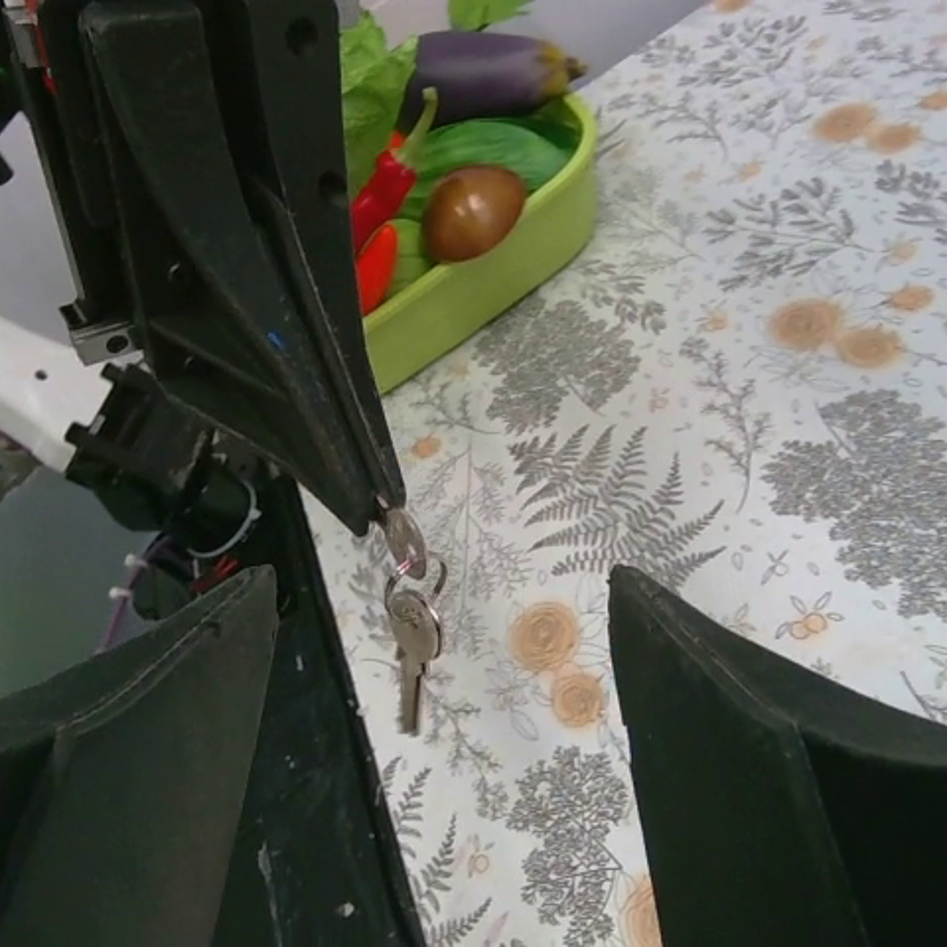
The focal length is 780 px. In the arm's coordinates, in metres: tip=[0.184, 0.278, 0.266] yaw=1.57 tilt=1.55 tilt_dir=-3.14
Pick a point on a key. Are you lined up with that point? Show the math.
Key: pixel (415, 620)
Spot straight below the gripper: (708, 862)
Gap right in the image ≈ -0.025 m
Gap up in the image ≈ 0.015 m
Image right, in the arm's axes = (cos(yaw), sin(yaw)) = (cos(1.57), sin(1.57)) = (0.001, 1.000)
Image up, in the arm's axes = (-sin(yaw), cos(yaw)) = (-1.000, 0.001)
Move = gap right * image right + gap up * image up = -0.025 * (0.001, 1.000) + 0.015 * (-1.000, 0.001) = (-0.015, -0.025) m
New position = tip + move = (0.184, 0.278) + (-0.015, -0.025) = (0.169, 0.253) m
Distance to move = sqrt((-0.015)^2 + (-0.025)^2) = 0.029 m
Lined up (within 0.02 m)? 0.029 >= 0.02, so no
